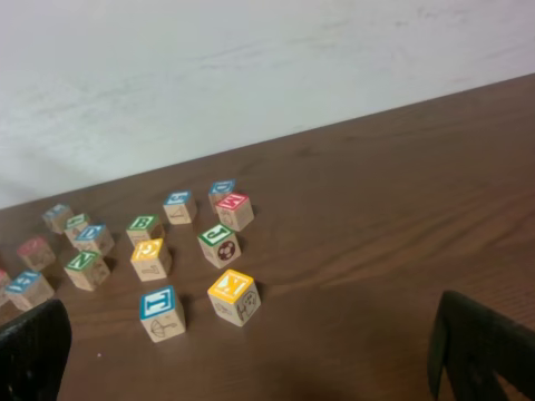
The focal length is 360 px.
Tell me how much farther the gripper must advance to line up with the yellow block near (232, 284).
~17.3 centimeters
Do we move right or left to line up with the yellow block near (232, 284)?
left
